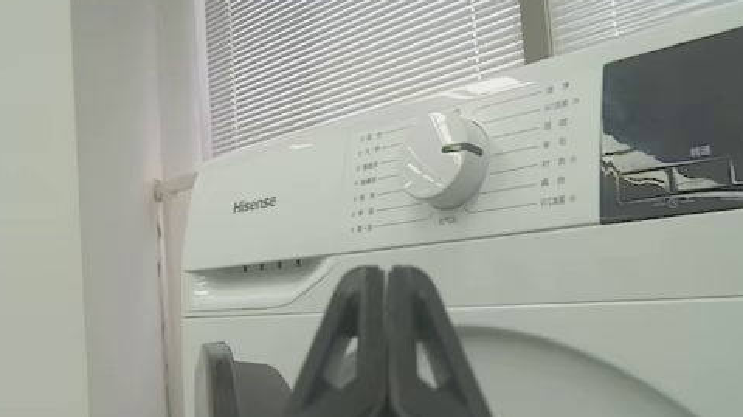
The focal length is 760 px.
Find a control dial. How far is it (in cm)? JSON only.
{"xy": [445, 148], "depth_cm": 44.6}
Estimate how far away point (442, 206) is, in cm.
46.0
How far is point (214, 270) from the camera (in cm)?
65.5
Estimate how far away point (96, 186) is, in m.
1.800
